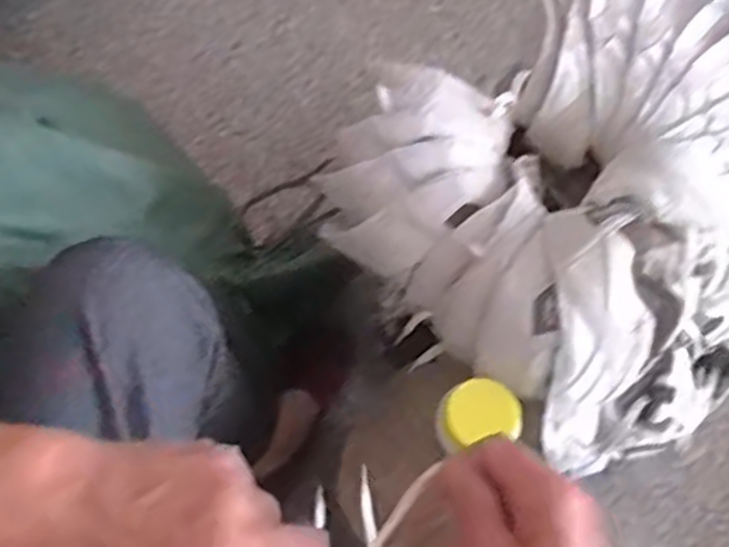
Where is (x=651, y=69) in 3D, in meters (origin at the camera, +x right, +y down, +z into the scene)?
(0.262, -0.186, 0.682)

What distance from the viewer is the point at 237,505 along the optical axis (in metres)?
0.35

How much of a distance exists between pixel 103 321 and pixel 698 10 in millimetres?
584

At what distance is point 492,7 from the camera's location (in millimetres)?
1347

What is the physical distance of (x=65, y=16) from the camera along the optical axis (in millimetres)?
1296

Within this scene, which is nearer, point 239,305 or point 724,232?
point 724,232

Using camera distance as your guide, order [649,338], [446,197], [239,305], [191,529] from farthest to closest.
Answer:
[239,305] > [446,197] > [649,338] > [191,529]

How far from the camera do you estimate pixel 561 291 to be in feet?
1.88

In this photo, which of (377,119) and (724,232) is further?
(377,119)

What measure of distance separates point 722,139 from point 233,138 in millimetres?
761

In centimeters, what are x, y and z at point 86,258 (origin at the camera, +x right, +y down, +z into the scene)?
(-19.7, -1.2, 58.7)

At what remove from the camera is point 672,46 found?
682mm

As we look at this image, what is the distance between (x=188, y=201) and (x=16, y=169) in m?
0.16

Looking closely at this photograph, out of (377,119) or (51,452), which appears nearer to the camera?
(51,452)

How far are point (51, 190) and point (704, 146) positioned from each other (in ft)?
1.92

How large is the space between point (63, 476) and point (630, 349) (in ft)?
1.32

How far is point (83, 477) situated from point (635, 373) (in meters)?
0.42

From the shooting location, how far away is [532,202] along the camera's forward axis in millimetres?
640

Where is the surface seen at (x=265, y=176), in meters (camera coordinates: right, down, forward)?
(-0.141, -0.146, 1.168)

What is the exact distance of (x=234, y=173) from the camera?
1.18 meters

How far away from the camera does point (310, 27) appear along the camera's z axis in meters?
1.30

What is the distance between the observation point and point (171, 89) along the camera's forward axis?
1.25 metres

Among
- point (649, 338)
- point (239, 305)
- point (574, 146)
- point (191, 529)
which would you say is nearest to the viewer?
point (191, 529)
